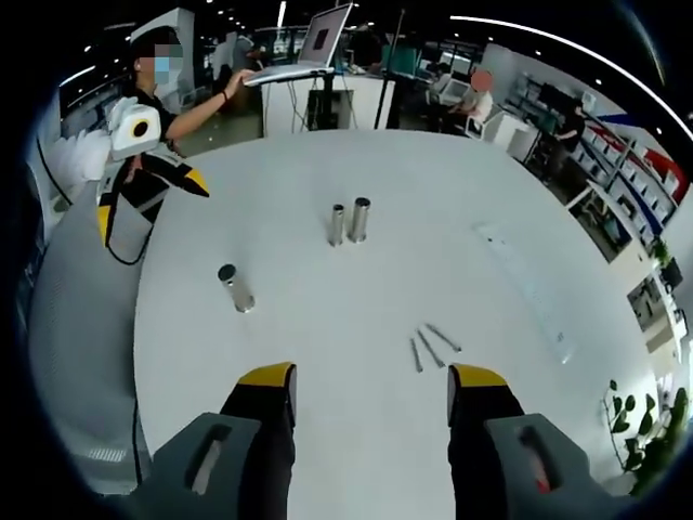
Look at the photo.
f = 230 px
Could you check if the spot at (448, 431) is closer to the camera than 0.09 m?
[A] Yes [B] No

[B]

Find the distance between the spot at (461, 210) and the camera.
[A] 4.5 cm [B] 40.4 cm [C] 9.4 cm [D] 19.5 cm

[B]

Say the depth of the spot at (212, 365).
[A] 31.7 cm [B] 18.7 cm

[B]

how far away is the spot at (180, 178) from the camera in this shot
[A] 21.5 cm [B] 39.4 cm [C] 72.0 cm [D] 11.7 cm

[A]

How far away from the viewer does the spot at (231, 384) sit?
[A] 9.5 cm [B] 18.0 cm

[B]

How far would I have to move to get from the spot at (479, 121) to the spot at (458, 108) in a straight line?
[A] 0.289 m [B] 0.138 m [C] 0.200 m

[A]

